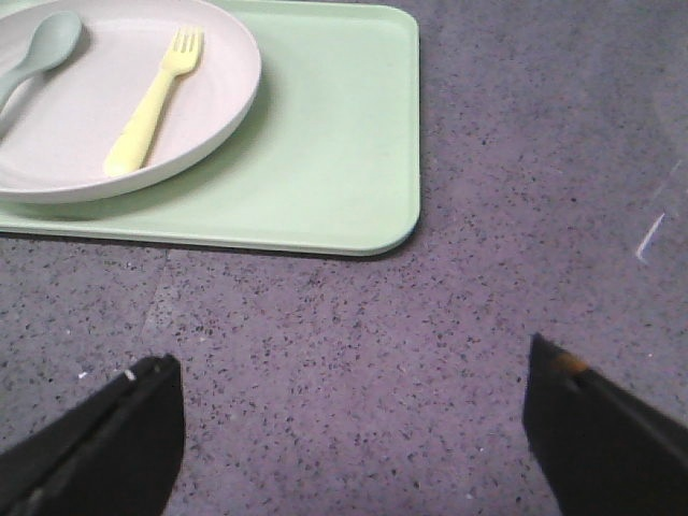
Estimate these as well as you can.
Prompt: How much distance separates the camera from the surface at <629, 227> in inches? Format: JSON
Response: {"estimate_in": 12.2}

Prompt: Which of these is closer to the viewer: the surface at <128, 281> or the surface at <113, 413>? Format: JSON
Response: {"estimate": "surface at <113, 413>"}

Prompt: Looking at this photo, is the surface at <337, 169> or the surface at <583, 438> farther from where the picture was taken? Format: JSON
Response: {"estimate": "surface at <337, 169>"}

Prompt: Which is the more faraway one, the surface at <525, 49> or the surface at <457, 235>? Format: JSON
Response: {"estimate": "surface at <525, 49>"}

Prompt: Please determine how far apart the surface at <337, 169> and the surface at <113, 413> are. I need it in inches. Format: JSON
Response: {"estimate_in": 10.4}

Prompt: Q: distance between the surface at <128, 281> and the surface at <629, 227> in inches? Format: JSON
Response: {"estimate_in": 11.2}

